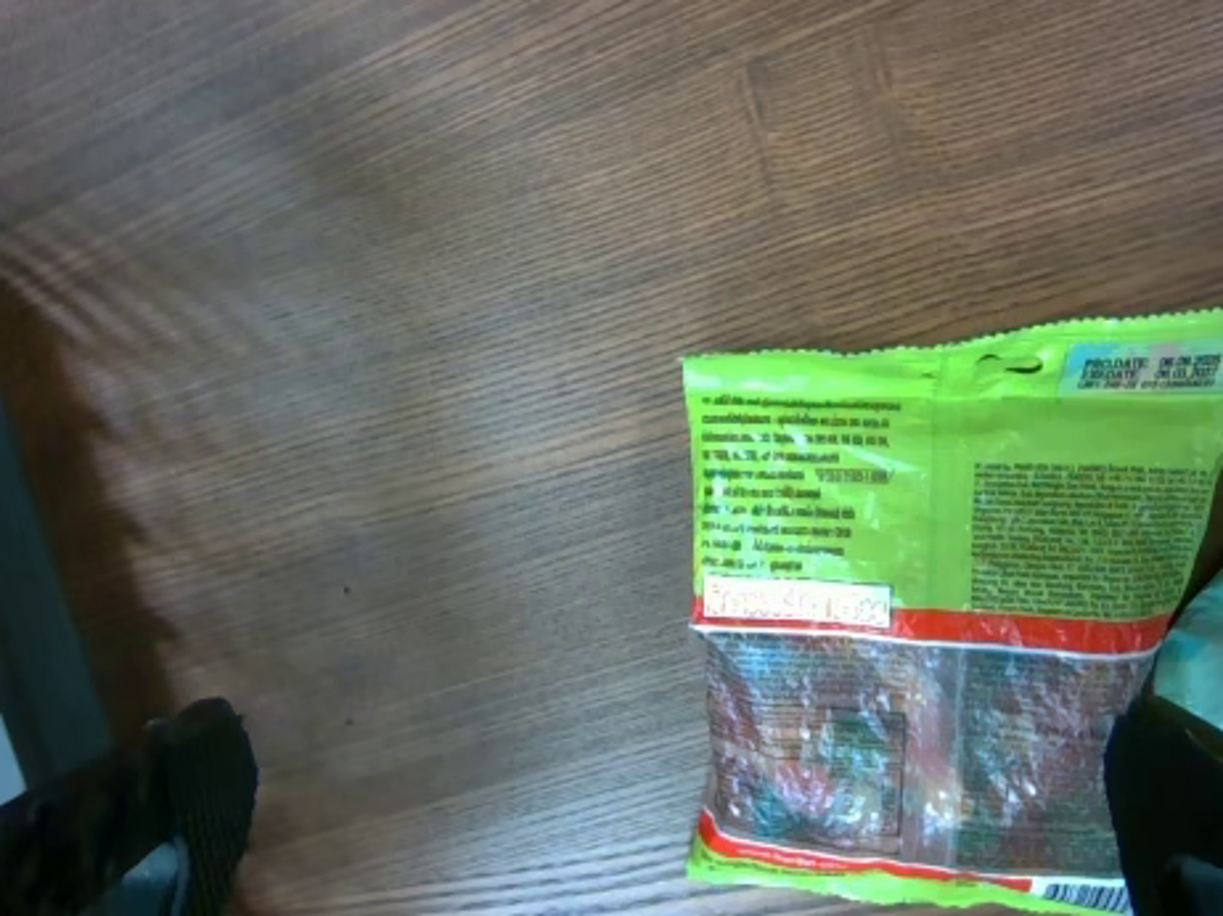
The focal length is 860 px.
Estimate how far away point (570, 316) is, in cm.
25.5
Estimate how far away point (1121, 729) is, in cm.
9.3
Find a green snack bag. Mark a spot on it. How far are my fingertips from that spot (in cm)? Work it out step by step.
Where the fingertips would meet: at (676, 746), depth ~ 9.5 cm
Green snack bag: at (956, 491), depth ~ 21.8 cm
Ahead = object depth - fingertip depth = 21.8 - 9.5 = 12.3 cm
Right of the fingertips ~ 7.0 cm
Down from the fingertips ~ -2.1 cm
Total distance = sqrt(ahead**2 + right**2 + down**2) = sqrt(12.3**2 + 7.0**2 + (-2.1)**2) = 14.3 cm
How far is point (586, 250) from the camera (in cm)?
25.2
